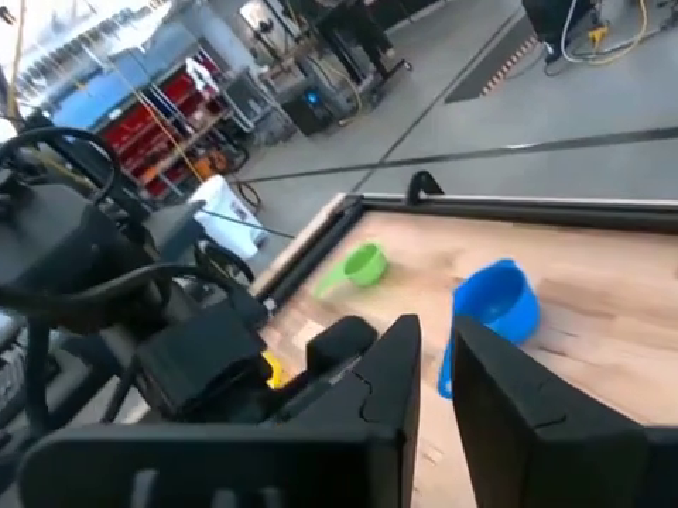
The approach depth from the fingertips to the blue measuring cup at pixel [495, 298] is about 0.319 metres.
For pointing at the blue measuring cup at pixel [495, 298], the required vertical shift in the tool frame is down.
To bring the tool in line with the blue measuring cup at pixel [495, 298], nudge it right.
